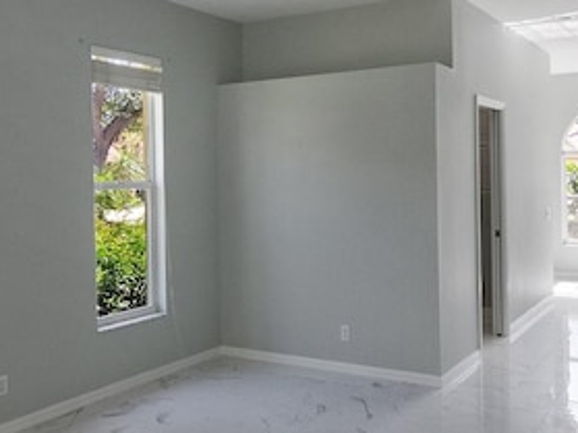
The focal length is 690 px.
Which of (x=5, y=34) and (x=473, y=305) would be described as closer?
(x=5, y=34)

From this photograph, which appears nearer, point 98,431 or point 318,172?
point 98,431

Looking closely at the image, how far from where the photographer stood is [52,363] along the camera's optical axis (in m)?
4.40

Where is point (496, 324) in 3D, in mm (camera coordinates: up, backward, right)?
(-962, -6186, 1872)

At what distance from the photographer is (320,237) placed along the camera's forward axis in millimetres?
5184

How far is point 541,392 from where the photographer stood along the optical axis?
456 centimetres

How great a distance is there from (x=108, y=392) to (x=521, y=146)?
4210 mm

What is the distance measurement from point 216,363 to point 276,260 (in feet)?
3.09

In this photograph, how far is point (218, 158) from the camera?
5.65m

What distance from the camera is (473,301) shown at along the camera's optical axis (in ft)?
17.5

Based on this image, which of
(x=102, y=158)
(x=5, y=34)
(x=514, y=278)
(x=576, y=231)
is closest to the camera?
(x=5, y=34)

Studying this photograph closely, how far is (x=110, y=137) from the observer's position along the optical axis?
4.89 m

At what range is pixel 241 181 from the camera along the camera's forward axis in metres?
5.55

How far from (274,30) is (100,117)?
67.4 inches

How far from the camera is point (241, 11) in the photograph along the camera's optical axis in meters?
5.42

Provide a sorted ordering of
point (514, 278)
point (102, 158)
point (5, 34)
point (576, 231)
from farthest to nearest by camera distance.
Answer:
point (576, 231)
point (514, 278)
point (102, 158)
point (5, 34)

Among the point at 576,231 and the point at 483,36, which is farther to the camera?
the point at 576,231

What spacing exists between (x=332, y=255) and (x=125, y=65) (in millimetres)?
2018

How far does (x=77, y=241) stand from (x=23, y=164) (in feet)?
2.06

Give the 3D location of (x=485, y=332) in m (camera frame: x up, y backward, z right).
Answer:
(-1.05, -6.30, 1.81)

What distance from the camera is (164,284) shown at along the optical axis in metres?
5.24

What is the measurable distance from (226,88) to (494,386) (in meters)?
3.04

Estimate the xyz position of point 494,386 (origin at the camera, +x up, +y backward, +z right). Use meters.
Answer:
(-1.16, -4.76, 1.42)
